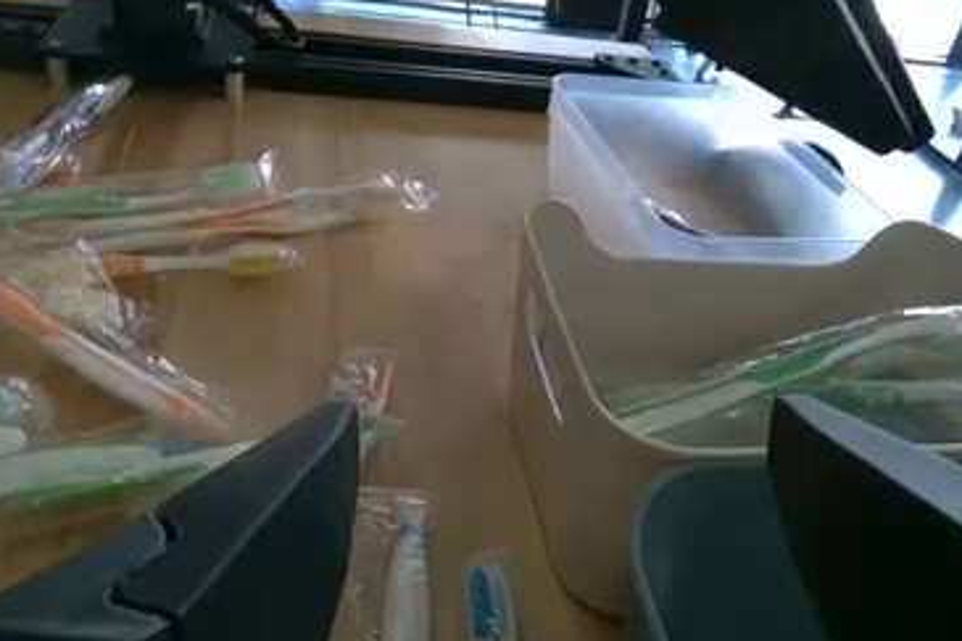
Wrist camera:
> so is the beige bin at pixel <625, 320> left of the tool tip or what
no
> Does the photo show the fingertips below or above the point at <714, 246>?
below
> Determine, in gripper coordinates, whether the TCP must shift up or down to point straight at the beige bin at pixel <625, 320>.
down
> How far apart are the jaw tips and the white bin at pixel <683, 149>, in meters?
about 0.449 meters
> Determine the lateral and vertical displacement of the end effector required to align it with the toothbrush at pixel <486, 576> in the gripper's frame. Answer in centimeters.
1.5 centimeters to the left, 12.0 centimeters down
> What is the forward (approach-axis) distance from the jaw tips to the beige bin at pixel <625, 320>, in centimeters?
about 23.7 centimeters
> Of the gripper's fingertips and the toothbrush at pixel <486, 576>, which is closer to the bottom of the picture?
the toothbrush at pixel <486, 576>
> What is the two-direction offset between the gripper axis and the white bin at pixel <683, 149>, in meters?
0.103 meters to the right, 0.054 meters down
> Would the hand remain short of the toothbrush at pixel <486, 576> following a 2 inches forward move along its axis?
yes
